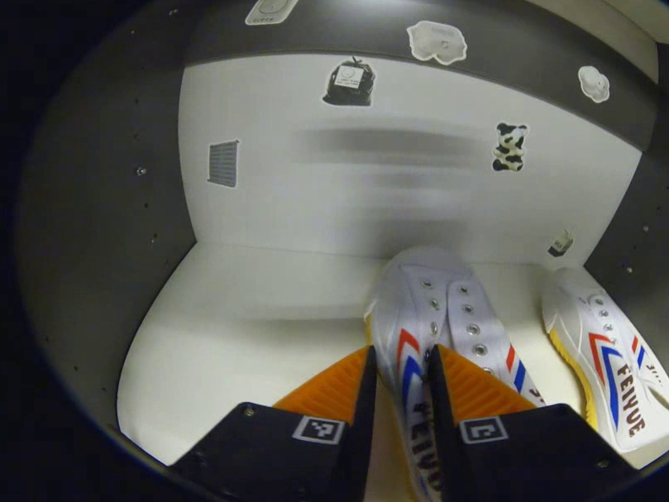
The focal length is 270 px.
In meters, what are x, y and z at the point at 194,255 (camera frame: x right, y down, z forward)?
(-0.144, 0.007, 0.243)

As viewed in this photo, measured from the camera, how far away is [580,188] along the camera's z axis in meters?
0.174

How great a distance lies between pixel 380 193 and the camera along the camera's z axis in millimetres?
215

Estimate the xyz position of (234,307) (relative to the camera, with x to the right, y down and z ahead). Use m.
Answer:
(-0.080, 0.049, 0.194)

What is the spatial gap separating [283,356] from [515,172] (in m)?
0.248

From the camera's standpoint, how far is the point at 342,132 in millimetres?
184

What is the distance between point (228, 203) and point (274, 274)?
0.292 feet

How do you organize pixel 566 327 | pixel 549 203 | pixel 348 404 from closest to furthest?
pixel 348 404 < pixel 566 327 < pixel 549 203

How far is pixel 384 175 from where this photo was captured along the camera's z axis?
0.204 meters

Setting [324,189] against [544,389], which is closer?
[544,389]

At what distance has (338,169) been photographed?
0.205 metres

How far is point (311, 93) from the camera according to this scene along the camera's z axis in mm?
165

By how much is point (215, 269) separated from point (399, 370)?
0.610 feet

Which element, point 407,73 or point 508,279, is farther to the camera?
point 508,279

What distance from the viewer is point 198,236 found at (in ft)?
0.872

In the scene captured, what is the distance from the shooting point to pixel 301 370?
0.152 meters

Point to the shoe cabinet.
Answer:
(123, 211)

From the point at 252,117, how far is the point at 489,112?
188 millimetres
